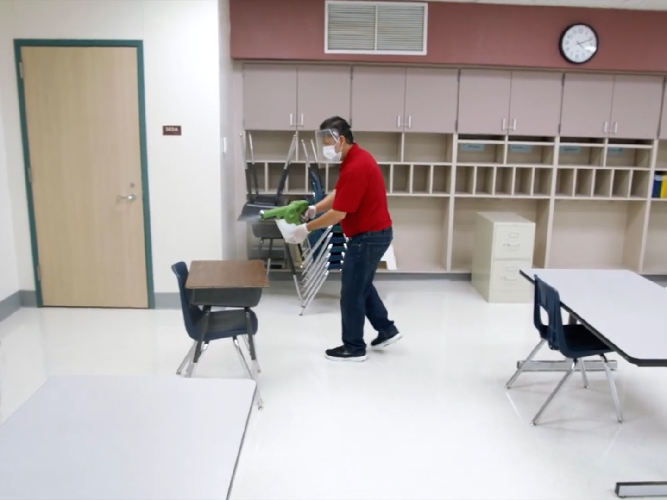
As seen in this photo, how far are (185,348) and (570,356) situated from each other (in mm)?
2659

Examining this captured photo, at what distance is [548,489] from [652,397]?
1.38 metres

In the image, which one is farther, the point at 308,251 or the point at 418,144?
the point at 418,144

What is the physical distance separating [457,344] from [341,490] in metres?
2.04

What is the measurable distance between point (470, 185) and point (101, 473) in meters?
5.35

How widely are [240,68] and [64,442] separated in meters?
4.62

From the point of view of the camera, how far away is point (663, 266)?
20.6ft

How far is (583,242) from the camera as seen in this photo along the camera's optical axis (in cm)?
637

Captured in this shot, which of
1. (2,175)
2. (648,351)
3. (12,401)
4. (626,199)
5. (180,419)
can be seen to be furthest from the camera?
(626,199)

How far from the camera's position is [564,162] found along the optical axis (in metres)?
6.18

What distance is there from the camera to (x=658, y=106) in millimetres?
5705

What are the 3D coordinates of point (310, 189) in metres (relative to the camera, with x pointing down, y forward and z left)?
(-0.64, 5.86, 0.24)

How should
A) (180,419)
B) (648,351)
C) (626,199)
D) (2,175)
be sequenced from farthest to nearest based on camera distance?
(626,199), (2,175), (648,351), (180,419)

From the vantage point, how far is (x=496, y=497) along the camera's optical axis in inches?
99.6

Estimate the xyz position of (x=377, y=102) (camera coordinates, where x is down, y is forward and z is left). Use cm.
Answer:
(-147, 560, -44)

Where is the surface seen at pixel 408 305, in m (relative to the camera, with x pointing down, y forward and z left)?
(0.53, 5.30, -0.71)

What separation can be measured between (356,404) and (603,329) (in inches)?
57.4

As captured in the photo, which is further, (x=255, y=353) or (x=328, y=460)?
(x=255, y=353)

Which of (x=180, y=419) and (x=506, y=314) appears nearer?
(x=180, y=419)

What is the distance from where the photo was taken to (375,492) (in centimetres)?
258

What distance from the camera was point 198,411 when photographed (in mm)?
1733

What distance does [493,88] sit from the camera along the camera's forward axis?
5.63 meters

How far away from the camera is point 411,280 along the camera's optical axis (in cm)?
608
